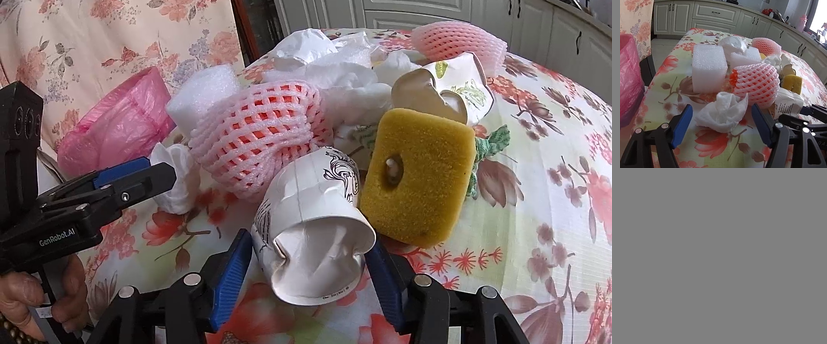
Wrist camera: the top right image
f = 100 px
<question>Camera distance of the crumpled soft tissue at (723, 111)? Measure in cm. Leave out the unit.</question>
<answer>12</answer>
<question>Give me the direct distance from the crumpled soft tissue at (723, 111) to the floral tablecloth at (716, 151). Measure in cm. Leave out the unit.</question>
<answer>6</answer>
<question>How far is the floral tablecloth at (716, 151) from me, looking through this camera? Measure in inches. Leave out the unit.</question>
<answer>5</answer>
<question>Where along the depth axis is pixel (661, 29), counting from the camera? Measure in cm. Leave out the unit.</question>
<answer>140</answer>
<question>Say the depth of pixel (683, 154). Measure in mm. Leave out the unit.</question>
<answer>104</answer>
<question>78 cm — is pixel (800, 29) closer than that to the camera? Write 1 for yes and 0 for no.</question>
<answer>0</answer>
